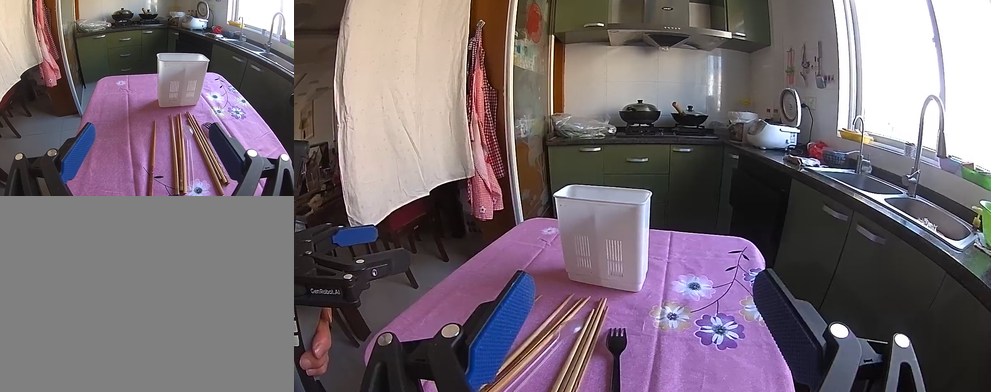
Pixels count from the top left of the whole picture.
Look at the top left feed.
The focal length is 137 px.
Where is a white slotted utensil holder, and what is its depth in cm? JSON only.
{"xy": [182, 80], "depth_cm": 37.9}
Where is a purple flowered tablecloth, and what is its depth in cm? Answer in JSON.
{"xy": [126, 109], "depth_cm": 41.8}
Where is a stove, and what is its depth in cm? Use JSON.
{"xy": [135, 22], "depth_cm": 186.1}
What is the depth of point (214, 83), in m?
0.563
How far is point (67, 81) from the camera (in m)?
1.113
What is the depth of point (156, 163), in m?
0.264
